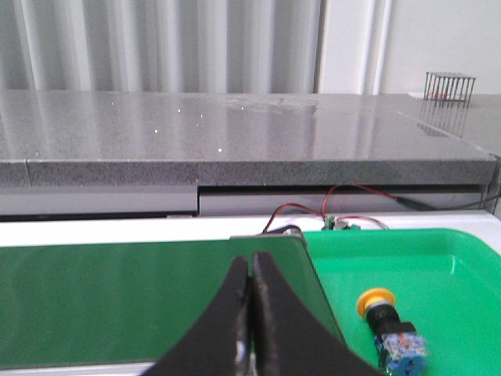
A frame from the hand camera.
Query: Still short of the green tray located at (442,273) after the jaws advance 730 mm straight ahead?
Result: No.
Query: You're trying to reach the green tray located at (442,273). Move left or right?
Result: right
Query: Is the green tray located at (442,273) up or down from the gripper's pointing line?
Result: Down.
